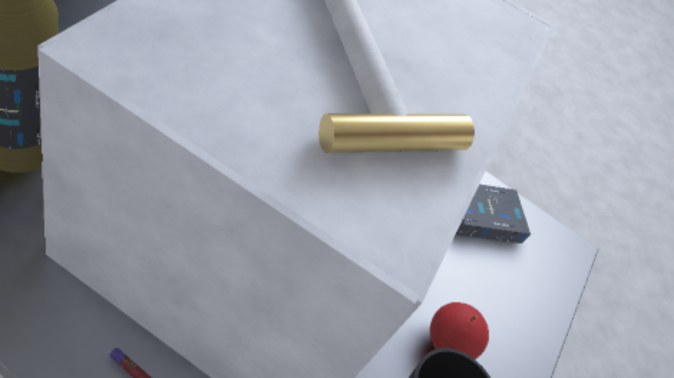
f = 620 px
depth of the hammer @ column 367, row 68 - 45.5 cm
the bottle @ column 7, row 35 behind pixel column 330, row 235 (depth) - 11.0 cm
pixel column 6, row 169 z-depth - 62.8 cm
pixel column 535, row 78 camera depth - 220.4 cm
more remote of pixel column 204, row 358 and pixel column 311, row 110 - Pixel column 204, row 358
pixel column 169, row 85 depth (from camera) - 41.2 cm
